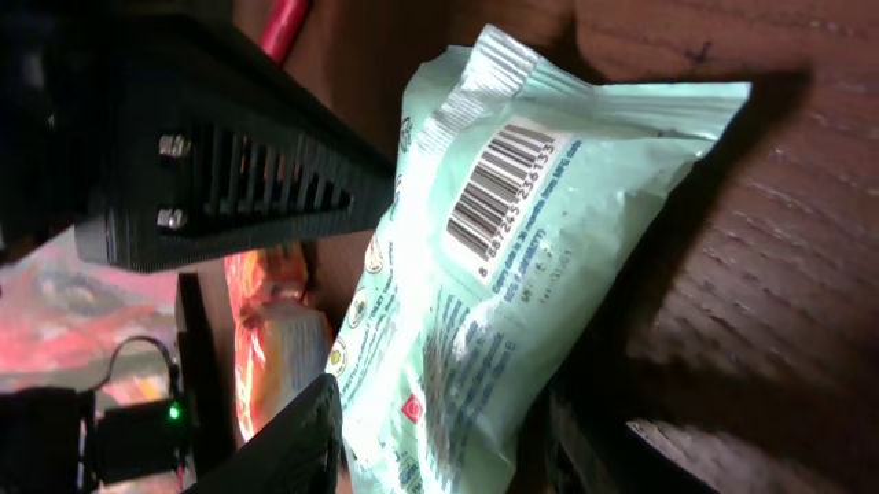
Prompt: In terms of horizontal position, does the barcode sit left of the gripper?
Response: No

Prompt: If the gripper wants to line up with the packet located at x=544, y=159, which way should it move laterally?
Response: right

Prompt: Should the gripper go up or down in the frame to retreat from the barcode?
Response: down

